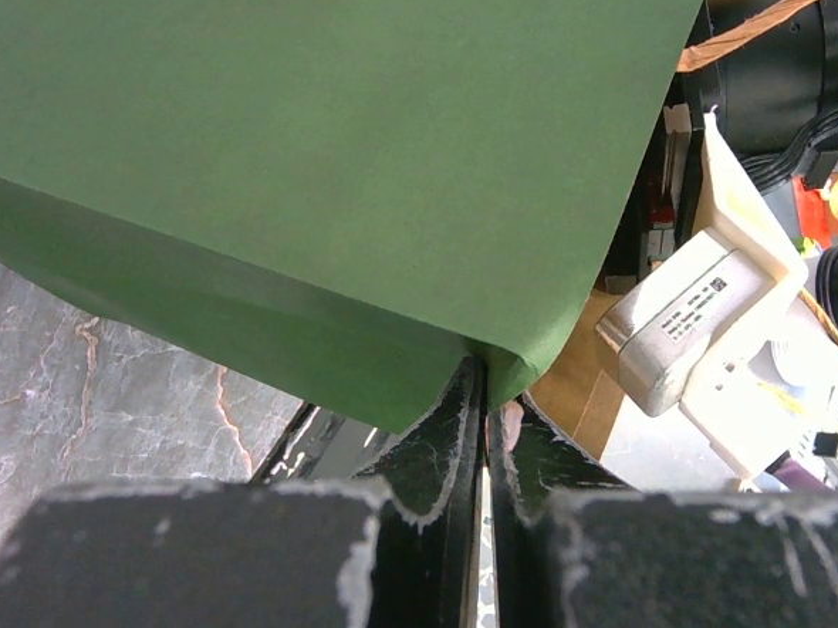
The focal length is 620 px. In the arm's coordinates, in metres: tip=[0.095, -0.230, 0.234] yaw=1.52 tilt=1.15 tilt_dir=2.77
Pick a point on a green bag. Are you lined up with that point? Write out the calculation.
Green bag: pixel (289, 149)
Where the gripper would land if it went straight down: (245, 381)
Error right in the image ≈ -0.048 m (measured in the arm's xy plane; from this camera angle, the point appears right of the landing spot)
Error up in the image ≈ 0.047 m
Image right, in the arm's axes = (cos(yaw), sin(yaw)) = (cos(1.52), sin(1.52)) = (0.051, 0.999)
Image up, in the arm's axes = (-sin(yaw), cos(yaw)) = (-0.999, 0.051)
Move = error right · image right + error up · image up = -0.048 · (0.051, 0.999) + 0.047 · (-0.999, 0.051) = (-0.049, -0.046) m
Target = tip + move = (0.095, -0.230) + (-0.049, -0.046) = (0.046, -0.276) m
Length of the move = √((-0.049)² + (-0.046)²) = 0.067 m
Lined up (within 0.02 m)? 0.067 ≥ 0.02, so no
